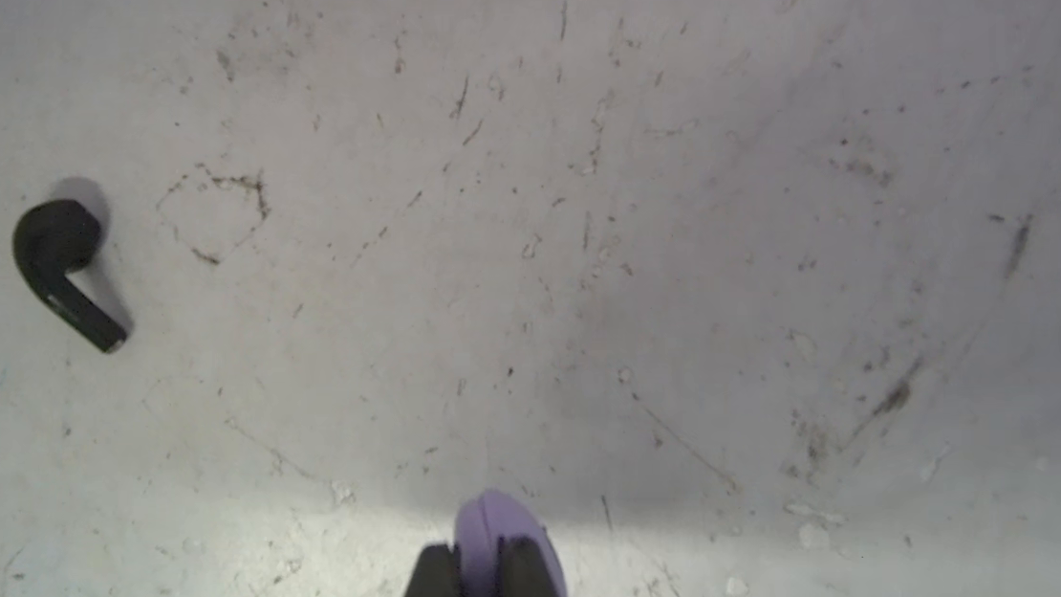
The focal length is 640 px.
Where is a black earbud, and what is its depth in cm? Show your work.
Pixel: (60, 232)
Edge pixels: (48, 202), (79, 333)
Span in the image = sqrt((79 - 48)**2 + (333 - 202)**2) = 135 px
Actual span ~ 2.7 cm
Distance from the camera = focal length * actual span / span in the image = 640 * 2.7 / 135 = 12.8 cm
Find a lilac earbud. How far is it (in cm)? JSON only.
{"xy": [494, 519], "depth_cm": 10.9}
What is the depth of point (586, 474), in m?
0.14
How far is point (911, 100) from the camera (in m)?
0.13
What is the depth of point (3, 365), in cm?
14.7
